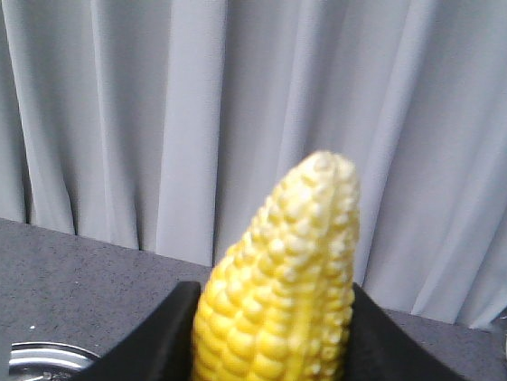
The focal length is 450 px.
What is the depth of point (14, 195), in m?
0.79
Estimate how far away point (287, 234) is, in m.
0.09
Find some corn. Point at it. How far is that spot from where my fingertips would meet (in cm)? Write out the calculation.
Where the fingertips would meet: at (270, 313), depth ~ 12.0 cm
Corn: at (274, 314), depth ~ 9.1 cm
Ahead = object depth - fingertip depth = 9.1 - 12.0 = -2.9 cm
Right of the fingertips ~ 0.1 cm
Down from the fingertips ~ -0.7 cm
Straight-line distance = sqrt(ahead**2 + right**2 + down**2) = sqrt((-2.9)**2 + 0.1**2 + (-0.7)**2) = 3.0 cm
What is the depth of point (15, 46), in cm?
62.8
